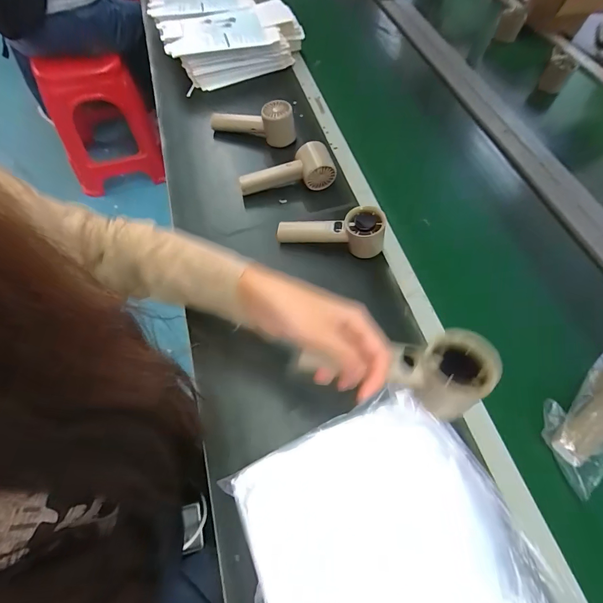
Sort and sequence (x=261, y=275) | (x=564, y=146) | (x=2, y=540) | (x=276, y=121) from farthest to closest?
(x=564, y=146), (x=276, y=121), (x=261, y=275), (x=2, y=540)

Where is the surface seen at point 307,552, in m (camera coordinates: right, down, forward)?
(0.006, 0.261, 0.349)

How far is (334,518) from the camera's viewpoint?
36.9 cm

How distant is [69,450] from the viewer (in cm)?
21.8

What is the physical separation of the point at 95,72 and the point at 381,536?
5.099 ft

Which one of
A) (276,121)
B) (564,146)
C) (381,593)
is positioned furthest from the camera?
(564,146)

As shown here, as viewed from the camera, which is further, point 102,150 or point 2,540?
point 102,150

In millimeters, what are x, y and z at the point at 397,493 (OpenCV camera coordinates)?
(107, 214, 375)

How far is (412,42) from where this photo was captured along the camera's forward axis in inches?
32.62

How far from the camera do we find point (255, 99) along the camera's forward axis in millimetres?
747

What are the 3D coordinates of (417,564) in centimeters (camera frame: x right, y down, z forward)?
(11.8, 26.8, 34.4)

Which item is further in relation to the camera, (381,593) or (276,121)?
(276,121)

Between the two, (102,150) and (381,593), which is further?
(102,150)

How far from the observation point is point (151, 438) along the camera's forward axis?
0.291 meters

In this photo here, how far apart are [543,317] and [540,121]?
2.124 feet

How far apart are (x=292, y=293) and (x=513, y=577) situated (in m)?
0.346

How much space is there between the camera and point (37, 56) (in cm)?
113.7

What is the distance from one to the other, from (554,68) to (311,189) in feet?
2.077

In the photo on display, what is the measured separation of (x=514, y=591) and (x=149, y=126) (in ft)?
5.254

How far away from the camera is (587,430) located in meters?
0.371

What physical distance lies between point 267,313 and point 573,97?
1.215 m

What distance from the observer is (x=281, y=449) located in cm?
38.4

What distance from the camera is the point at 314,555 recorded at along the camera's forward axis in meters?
0.349
